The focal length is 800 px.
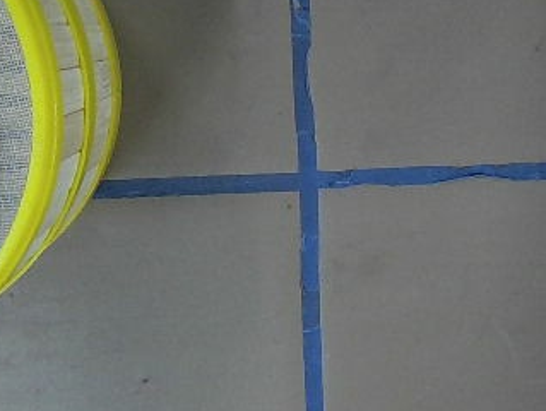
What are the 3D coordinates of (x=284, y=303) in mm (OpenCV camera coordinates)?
(7, 54, 440)

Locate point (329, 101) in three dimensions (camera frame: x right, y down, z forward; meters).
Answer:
(0.030, -0.054, 0.413)

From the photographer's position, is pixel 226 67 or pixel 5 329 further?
pixel 5 329

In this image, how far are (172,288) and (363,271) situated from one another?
0.104m

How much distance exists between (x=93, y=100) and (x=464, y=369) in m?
0.251

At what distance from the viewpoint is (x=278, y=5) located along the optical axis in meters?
0.403

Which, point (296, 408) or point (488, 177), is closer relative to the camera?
point (488, 177)

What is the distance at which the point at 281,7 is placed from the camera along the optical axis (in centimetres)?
40.3

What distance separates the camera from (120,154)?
0.422 meters

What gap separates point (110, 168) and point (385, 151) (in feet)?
0.475

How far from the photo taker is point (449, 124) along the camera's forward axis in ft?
1.361

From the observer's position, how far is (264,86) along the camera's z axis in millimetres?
412

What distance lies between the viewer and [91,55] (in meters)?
0.358

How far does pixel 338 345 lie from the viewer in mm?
445

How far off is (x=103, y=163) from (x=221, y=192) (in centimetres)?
6.3

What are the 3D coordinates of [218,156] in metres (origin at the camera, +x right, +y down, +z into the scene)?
(-0.029, -0.026, 0.421)

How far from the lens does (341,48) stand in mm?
407

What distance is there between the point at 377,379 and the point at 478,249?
3.66 inches

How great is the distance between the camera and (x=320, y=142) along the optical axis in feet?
1.374

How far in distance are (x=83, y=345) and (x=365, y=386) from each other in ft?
0.516
